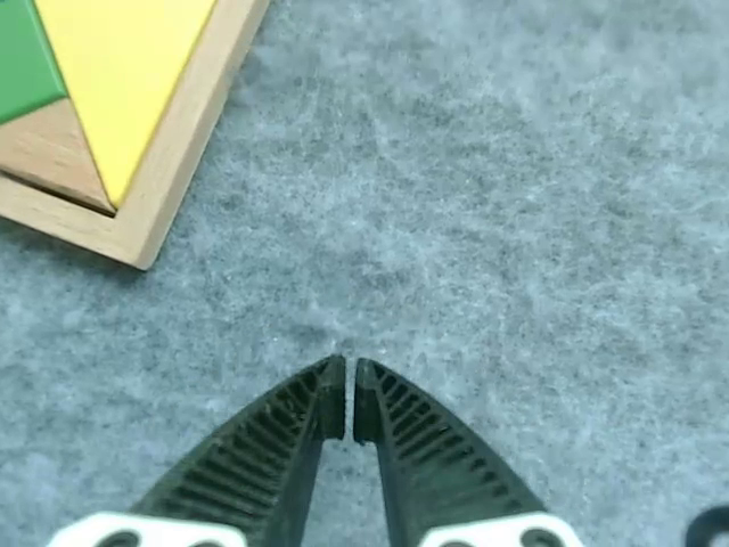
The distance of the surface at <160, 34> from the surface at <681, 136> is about 14.4 centimetres.
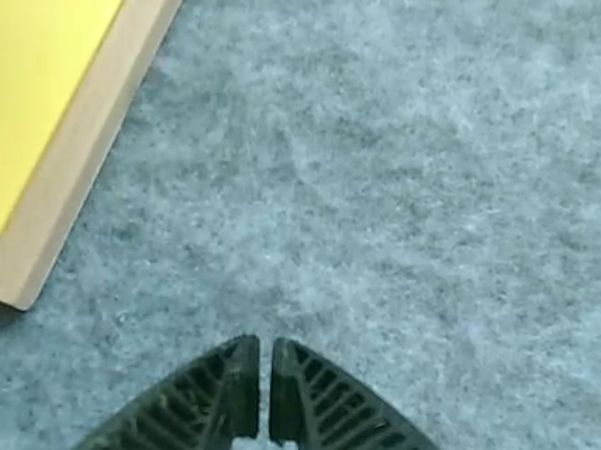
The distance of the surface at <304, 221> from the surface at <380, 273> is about 2.2 centimetres.
